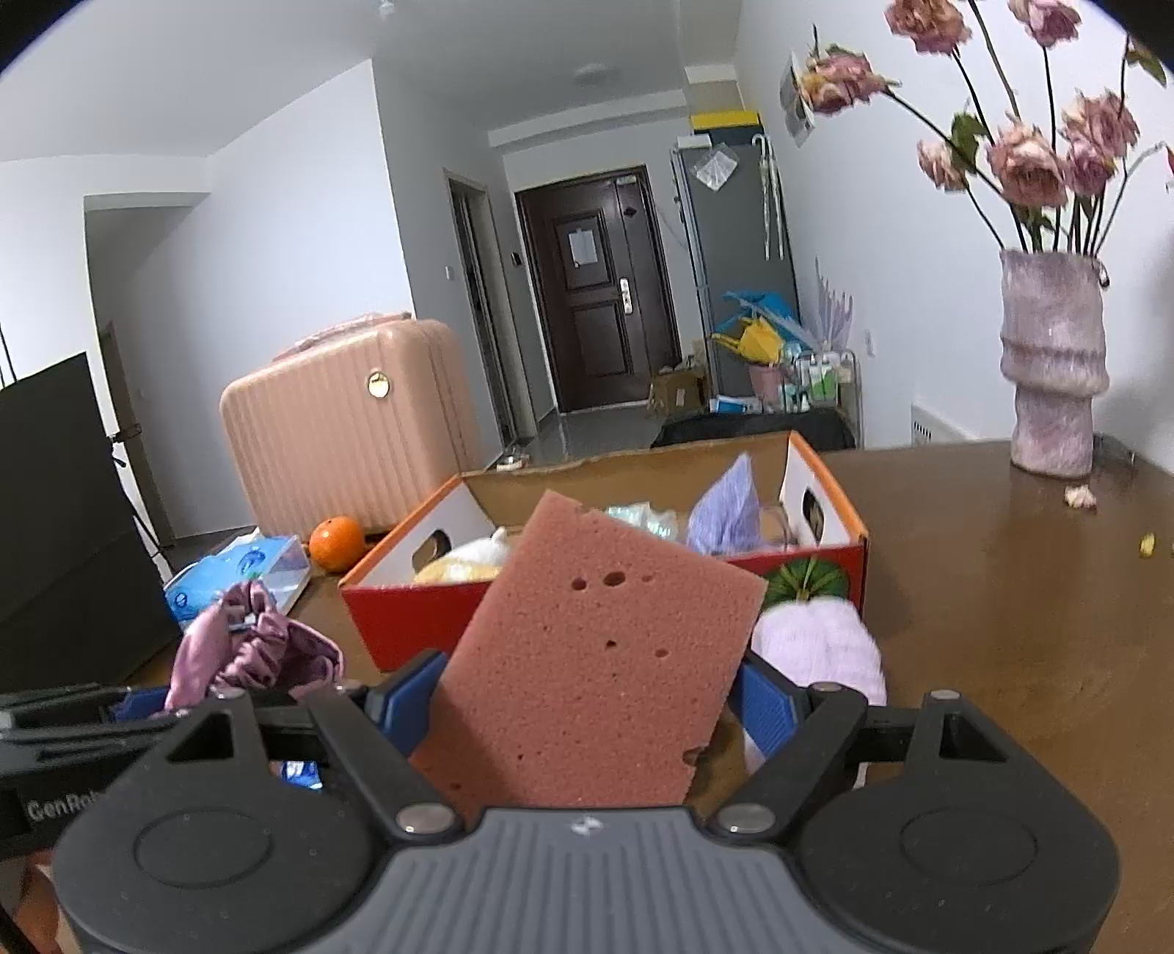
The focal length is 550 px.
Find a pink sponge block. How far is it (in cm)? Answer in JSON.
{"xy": [595, 646], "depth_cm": 12.4}
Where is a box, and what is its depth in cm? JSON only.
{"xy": [412, 617], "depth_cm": 32.7}
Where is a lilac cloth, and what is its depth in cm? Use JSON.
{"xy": [727, 514], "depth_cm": 33.1}
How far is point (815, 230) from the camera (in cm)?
194.9
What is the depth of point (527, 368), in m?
4.082
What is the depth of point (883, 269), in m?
1.332
